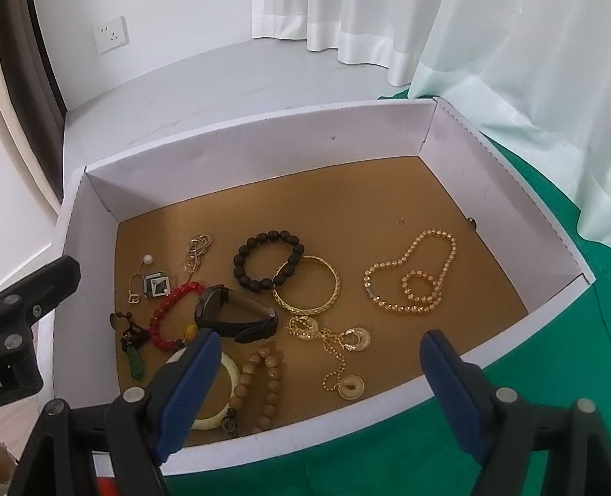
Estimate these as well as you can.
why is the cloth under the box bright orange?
the cloth under the box is actually green, not orange.
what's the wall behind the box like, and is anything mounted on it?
white, with a power outlet
From where the camera stands, is the box @ <244, 142> or the spot at pixel <178, 20> closer?
box @ <244, 142>
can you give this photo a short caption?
assorted jewelry in a shallow box
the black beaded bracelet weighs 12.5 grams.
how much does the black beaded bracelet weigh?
the black beaded bracelet weighs 12.5 grams.
